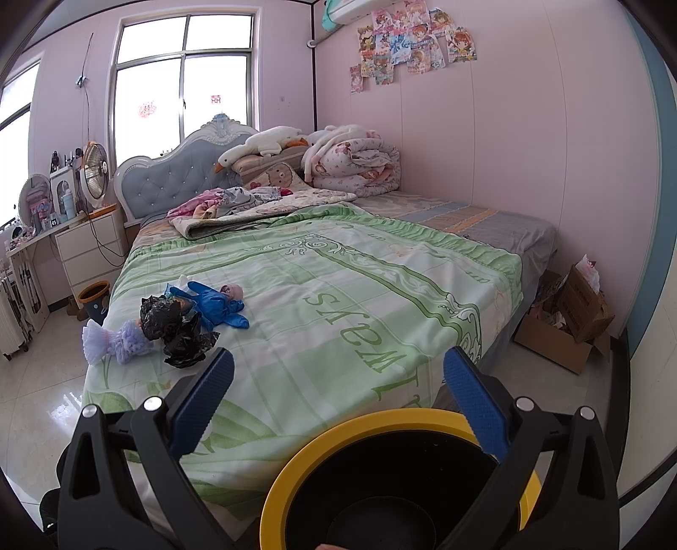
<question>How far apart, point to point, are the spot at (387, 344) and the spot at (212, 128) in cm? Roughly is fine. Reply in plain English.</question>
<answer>Around 237 cm.</answer>
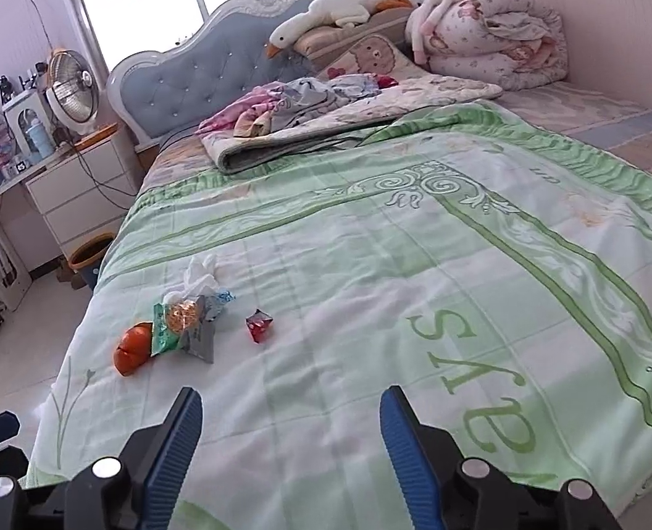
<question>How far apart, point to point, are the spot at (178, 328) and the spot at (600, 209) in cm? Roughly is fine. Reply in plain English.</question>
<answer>Around 60 cm.</answer>
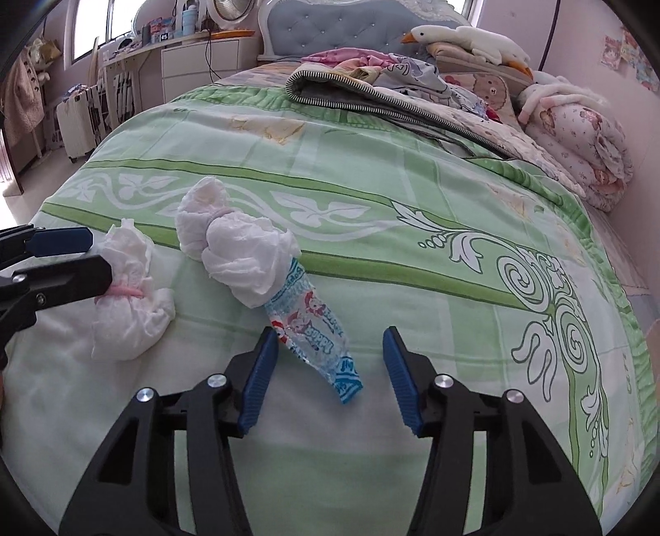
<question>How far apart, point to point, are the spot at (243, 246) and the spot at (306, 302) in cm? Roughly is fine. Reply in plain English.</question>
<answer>Around 4 cm.</answer>
